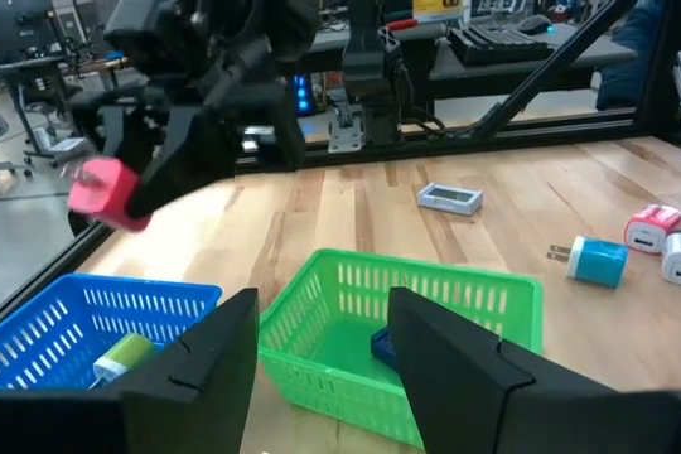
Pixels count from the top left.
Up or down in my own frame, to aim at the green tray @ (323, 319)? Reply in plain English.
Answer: It has to go down to point at the green tray.
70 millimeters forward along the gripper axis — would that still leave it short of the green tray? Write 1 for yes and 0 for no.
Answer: 1
